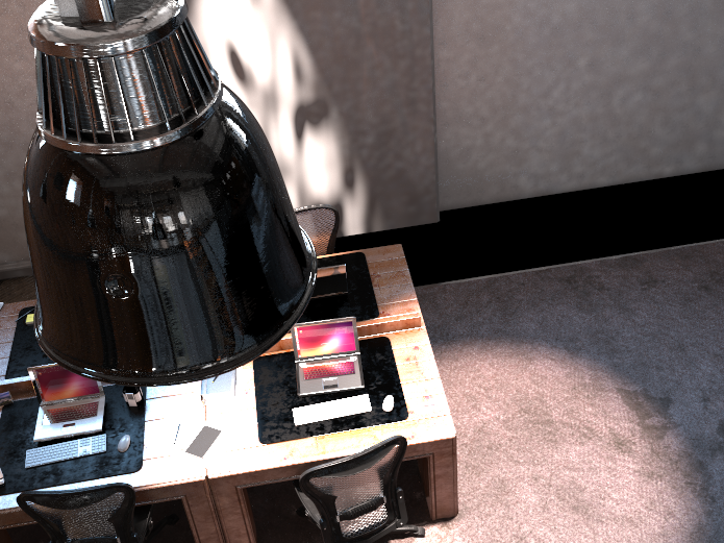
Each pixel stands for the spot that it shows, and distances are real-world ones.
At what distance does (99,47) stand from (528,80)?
21.2 feet

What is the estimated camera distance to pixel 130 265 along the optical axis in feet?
4.02

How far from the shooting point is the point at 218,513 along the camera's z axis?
5239mm

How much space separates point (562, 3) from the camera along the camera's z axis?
686cm

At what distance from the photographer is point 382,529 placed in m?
5.03

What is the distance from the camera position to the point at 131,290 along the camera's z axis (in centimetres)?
124

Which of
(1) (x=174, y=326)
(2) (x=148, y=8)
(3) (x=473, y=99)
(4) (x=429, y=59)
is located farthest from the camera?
(3) (x=473, y=99)

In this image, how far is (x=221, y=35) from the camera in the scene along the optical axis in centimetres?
629

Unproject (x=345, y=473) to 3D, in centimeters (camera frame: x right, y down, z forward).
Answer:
(-8, 100, 463)

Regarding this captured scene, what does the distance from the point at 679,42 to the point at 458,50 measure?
1790 millimetres

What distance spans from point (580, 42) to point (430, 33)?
4.41 ft

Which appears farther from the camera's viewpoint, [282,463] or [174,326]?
[282,463]

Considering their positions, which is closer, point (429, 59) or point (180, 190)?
point (180, 190)

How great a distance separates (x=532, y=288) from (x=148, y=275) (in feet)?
19.8

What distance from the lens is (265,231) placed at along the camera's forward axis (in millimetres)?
1313

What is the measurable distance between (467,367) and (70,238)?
542 cm

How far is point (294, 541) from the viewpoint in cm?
552

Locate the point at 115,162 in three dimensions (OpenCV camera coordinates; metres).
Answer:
(-0.32, -0.14, 1.18)

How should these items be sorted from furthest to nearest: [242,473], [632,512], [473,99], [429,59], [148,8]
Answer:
[473,99] → [429,59] → [632,512] → [242,473] → [148,8]

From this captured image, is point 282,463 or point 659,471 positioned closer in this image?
point 282,463

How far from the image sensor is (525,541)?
540 cm

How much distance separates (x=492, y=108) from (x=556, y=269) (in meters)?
1.38

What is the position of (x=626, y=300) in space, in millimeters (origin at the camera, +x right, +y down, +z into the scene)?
(1966, 215, 6866)
